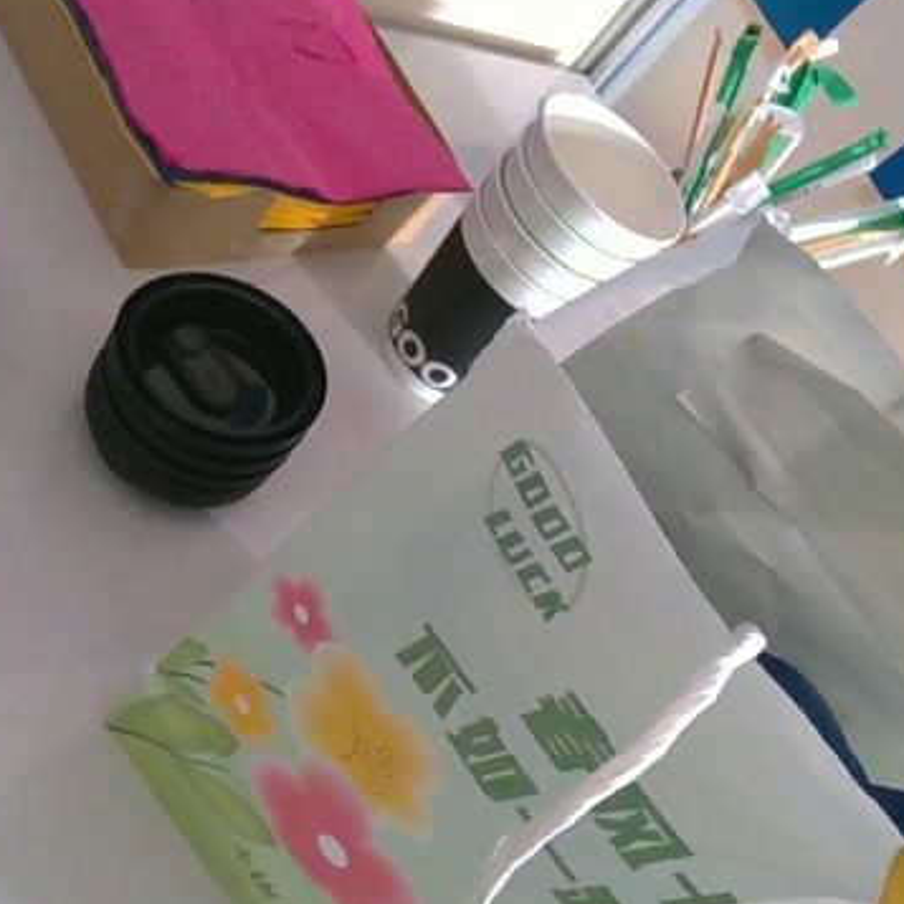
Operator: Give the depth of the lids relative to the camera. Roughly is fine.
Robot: 0.41 m
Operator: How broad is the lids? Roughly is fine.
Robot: 0.09 m
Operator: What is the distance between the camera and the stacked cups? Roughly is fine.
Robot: 0.44 m
